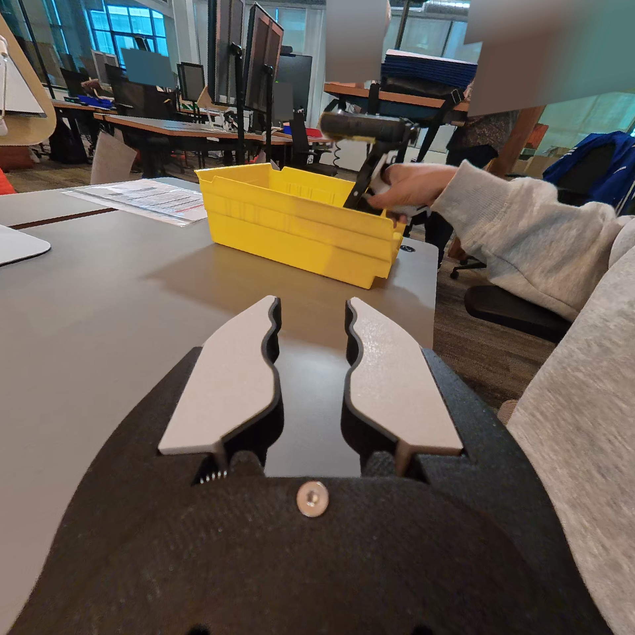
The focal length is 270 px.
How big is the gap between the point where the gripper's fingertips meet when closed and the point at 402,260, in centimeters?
39.5

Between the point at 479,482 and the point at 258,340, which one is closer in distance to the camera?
the point at 479,482

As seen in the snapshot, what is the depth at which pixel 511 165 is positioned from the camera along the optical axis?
2053 mm

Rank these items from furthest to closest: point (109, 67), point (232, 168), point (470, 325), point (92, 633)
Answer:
1. point (109, 67)
2. point (470, 325)
3. point (232, 168)
4. point (92, 633)

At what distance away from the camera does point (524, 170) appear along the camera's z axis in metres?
3.295

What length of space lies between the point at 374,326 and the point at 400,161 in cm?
211.9

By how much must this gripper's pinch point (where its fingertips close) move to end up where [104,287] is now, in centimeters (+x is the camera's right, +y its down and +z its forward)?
(-23.8, -2.5, 15.6)

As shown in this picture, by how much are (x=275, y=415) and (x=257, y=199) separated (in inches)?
13.54

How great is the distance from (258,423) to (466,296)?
0.353 m

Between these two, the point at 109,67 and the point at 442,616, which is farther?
the point at 109,67

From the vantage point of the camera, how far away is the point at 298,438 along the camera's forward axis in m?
0.189

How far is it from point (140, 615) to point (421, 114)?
180.8cm

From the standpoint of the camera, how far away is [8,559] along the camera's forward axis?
12.2 cm

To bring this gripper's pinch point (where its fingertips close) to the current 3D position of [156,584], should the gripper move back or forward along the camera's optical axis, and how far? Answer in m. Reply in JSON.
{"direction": "back", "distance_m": 0.104}

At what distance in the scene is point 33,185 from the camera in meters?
2.841

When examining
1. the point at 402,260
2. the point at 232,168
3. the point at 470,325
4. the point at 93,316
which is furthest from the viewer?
the point at 470,325

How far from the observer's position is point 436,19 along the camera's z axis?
456.8 centimetres

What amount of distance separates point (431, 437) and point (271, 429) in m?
0.041

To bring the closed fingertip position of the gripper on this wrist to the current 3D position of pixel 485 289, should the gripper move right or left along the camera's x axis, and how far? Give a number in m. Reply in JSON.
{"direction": "right", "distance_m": 0.224}

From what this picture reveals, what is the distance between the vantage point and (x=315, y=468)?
0.174 meters

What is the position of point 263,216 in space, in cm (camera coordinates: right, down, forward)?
(-7.5, -13.9, 36.7)

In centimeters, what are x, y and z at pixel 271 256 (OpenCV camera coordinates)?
(-7.1, -9.3, 40.8)

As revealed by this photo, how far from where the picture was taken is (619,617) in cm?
12.0

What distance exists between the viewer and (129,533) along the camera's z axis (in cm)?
4.6

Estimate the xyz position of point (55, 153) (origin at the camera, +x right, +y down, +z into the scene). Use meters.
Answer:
(-3.698, -2.304, 3.754)

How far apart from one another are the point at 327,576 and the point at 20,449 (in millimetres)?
217

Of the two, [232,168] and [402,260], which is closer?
[232,168]
